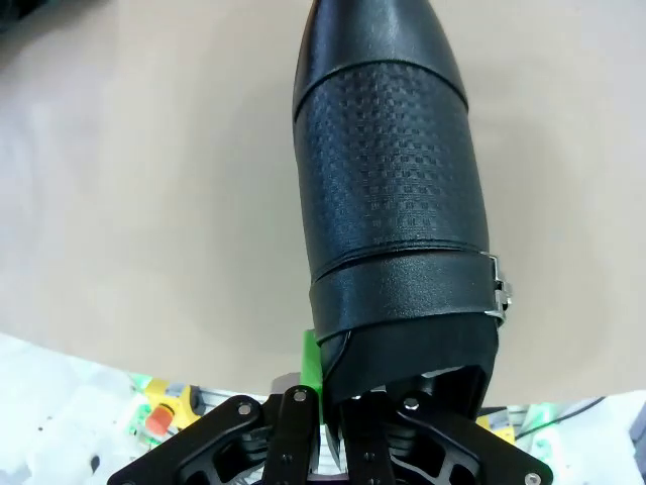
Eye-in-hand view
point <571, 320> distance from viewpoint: 10 inches
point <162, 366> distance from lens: 14 inches
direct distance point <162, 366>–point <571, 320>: 16 inches
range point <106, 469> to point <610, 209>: 29 inches
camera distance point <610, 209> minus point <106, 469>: -10 inches
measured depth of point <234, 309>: 12 inches
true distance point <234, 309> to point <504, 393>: 10 inches
